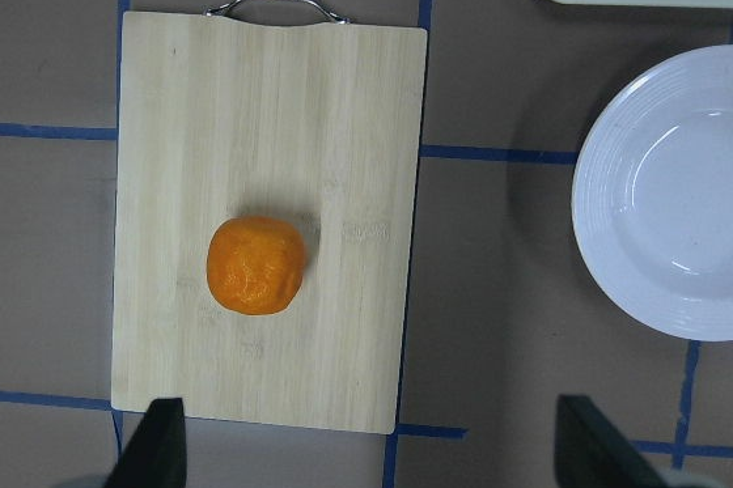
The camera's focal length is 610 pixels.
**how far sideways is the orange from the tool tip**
5.7 centimeters to the left.

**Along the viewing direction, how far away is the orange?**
Roughly 43.5 centimeters.

